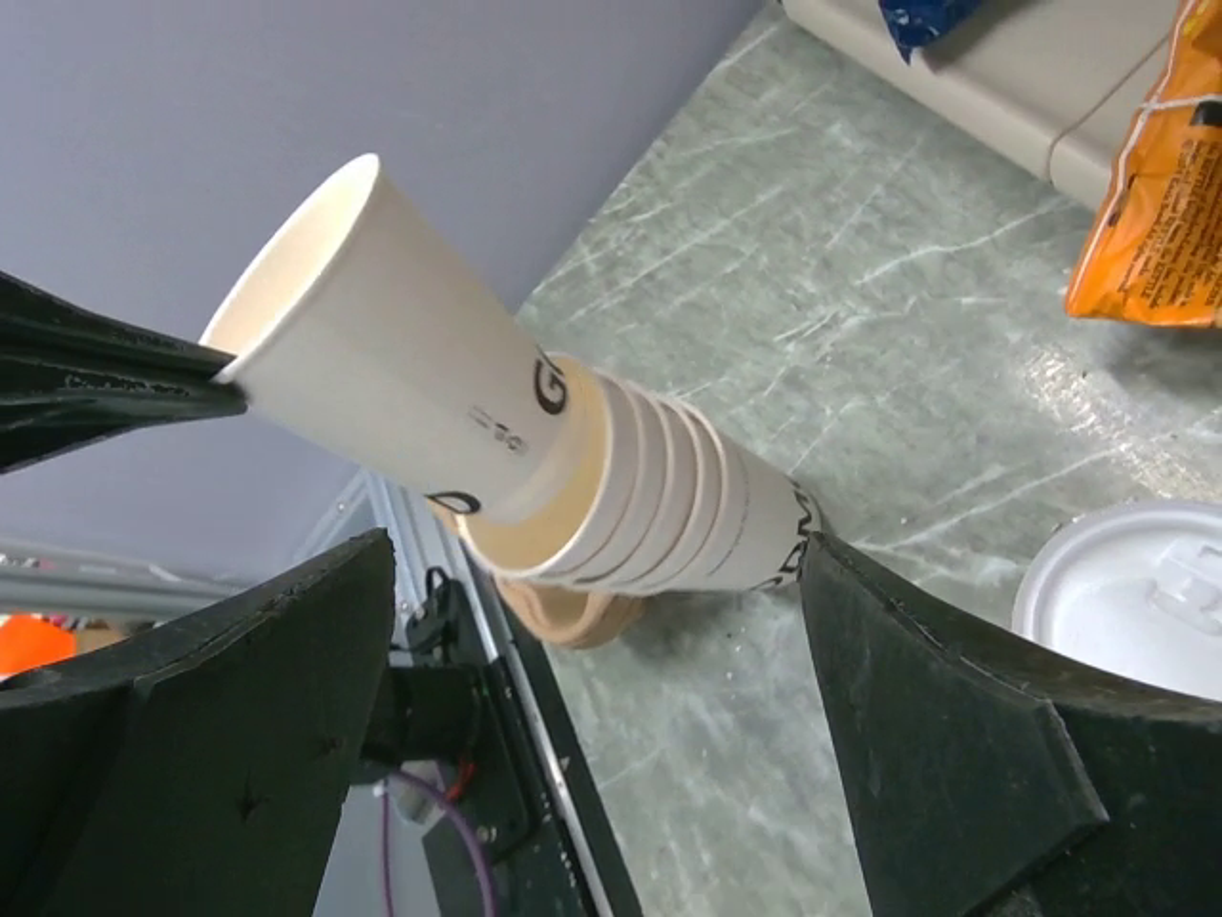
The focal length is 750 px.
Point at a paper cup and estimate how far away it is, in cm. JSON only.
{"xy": [375, 348], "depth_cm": 20.2}
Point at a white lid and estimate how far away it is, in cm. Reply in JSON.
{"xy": [1121, 593], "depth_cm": 25.9}
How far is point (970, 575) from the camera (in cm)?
33.8
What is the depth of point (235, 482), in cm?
69.0
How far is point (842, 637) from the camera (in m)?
0.12
